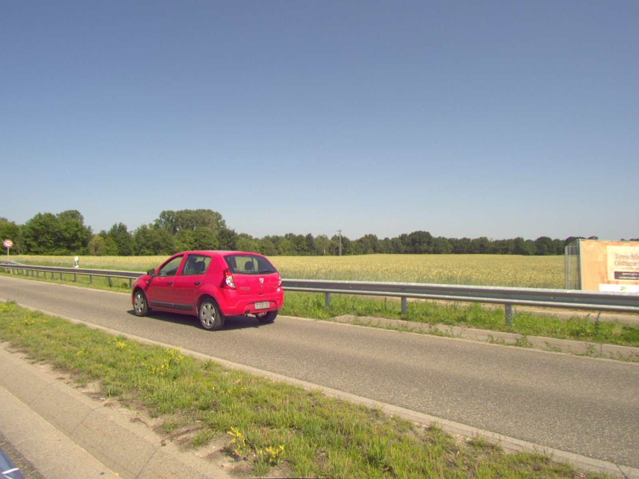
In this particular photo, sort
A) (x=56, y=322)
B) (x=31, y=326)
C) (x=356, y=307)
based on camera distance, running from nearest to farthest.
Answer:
(x=31, y=326), (x=56, y=322), (x=356, y=307)

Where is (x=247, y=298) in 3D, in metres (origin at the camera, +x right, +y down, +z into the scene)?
(-1.23, 0.98, 6.69)

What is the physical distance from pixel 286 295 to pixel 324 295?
270 centimetres

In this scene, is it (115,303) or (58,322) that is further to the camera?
(115,303)

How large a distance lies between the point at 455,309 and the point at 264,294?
19.3 feet

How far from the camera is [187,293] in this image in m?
7.69

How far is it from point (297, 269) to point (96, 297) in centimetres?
1161

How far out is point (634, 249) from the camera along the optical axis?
12.5m

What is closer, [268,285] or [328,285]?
[268,285]

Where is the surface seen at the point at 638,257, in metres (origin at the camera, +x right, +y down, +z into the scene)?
(9.42, 0.53, 12.45)

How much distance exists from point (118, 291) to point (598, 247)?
60.0 ft

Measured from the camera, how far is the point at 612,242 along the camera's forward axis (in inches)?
490

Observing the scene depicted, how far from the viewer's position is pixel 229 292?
6.94 m

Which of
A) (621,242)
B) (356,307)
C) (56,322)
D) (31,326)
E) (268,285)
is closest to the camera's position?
(268,285)

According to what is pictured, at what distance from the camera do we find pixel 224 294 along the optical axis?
7.03 meters

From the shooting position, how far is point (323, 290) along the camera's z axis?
9.65 meters

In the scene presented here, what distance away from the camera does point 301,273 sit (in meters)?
7.72

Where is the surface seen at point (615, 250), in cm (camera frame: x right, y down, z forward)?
(873, 32, 1240)

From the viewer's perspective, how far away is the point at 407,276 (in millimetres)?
18580

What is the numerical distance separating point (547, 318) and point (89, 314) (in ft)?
37.1

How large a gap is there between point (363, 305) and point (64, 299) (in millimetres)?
11366

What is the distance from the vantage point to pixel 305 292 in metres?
7.57

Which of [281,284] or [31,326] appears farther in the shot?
[31,326]
